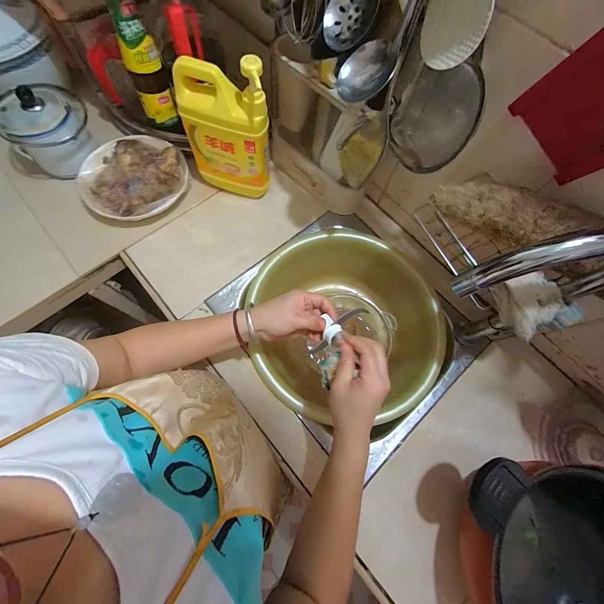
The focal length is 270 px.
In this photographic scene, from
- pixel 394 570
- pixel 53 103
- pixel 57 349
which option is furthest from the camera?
pixel 53 103

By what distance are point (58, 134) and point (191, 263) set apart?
0.326m

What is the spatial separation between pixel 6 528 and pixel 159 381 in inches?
6.86

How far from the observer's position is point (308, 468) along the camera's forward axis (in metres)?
0.445

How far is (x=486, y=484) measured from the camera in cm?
31.0

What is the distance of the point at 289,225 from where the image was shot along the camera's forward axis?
591mm

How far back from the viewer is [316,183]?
0.582 metres

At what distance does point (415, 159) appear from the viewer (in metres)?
0.384

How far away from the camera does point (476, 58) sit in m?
0.292

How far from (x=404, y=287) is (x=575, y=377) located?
0.334 metres

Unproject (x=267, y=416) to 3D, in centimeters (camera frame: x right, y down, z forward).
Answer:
(-5.8, 19.4, 46.0)

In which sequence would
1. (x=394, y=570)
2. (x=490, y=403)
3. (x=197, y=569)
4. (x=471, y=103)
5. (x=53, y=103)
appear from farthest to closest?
(x=53, y=103), (x=490, y=403), (x=394, y=570), (x=471, y=103), (x=197, y=569)

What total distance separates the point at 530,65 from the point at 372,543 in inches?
26.56

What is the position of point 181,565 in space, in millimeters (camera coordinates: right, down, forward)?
(-82, 179, 185)

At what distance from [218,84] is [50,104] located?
388 mm

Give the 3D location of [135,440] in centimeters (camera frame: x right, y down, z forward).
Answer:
(-14.8, 12.3, 24.2)

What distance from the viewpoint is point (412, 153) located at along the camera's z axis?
1.239ft

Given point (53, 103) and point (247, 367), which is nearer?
point (247, 367)

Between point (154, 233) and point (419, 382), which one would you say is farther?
point (154, 233)

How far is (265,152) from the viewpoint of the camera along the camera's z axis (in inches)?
19.53

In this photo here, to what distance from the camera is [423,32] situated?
0.907ft

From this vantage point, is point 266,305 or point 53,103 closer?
point 266,305

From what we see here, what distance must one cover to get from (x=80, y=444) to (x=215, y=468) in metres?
0.110
